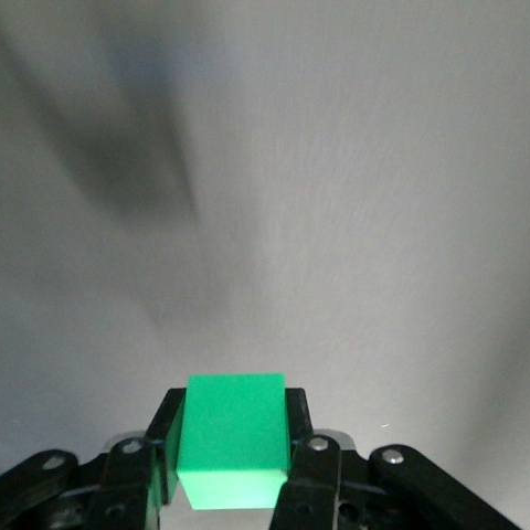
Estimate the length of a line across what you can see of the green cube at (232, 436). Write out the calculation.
Real size: about 4.3 cm
Edge pixels: (231, 375), (234, 508)
Size in pixels = sqrt((234 - 231)^2 + (508 - 375)^2) = 133 px
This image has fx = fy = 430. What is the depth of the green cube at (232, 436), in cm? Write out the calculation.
Distance from the camera = focal length * real size / size in pixels = 430 * 4.3 / 133 = 13.9 cm
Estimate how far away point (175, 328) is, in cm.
25.5
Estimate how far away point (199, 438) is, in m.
0.134
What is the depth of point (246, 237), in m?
0.219
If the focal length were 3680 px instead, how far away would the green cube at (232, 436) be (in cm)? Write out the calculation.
Distance from the camera = focal length * real size / size in pixels = 3680 * 4.3 / 133 = 119.0 cm
